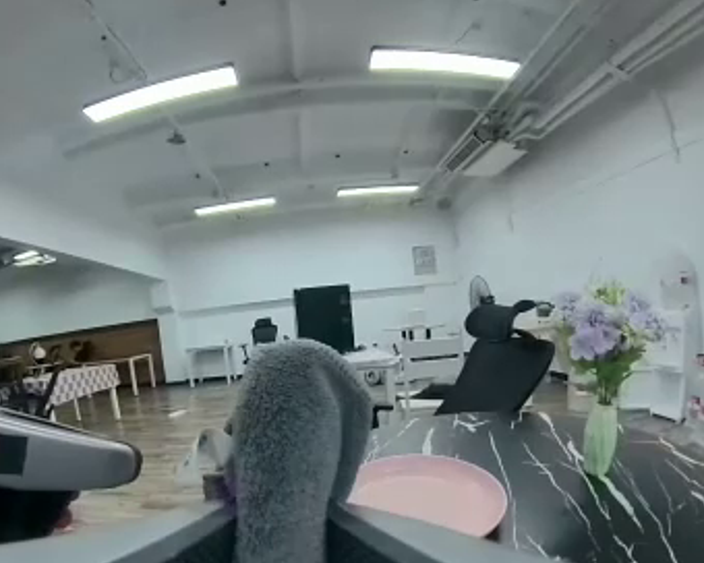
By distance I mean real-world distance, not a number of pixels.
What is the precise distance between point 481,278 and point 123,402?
601.7cm

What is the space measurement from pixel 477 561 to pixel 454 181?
6296 mm

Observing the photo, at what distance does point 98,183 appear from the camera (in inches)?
143.81

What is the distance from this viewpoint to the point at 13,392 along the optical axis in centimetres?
179.7

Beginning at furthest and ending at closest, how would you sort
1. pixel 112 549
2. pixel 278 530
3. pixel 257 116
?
pixel 257 116 → pixel 278 530 → pixel 112 549

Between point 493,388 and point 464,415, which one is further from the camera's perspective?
point 493,388

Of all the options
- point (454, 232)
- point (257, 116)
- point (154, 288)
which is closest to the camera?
point (257, 116)

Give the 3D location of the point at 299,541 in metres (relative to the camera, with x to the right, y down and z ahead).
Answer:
(-0.013, 0.076, 0.071)

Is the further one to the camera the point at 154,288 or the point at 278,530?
the point at 154,288

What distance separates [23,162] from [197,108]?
205.0 cm

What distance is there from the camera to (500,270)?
4826 millimetres

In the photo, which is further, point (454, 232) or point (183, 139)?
point (454, 232)

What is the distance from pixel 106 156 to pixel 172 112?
1241 millimetres

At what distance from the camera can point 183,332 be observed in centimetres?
532.3

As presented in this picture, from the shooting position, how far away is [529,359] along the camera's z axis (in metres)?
0.947

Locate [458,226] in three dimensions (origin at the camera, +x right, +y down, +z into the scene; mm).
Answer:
(2028, -1069, 6076)

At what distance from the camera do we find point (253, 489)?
7.3cm

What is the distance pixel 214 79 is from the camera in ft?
6.744

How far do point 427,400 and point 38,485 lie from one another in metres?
2.090

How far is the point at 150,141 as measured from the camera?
3.255 m

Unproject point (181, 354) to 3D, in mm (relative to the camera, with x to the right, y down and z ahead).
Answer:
(-3234, 1321, 5237)

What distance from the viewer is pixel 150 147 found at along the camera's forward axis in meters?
3.368

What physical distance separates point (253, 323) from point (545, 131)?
5214mm
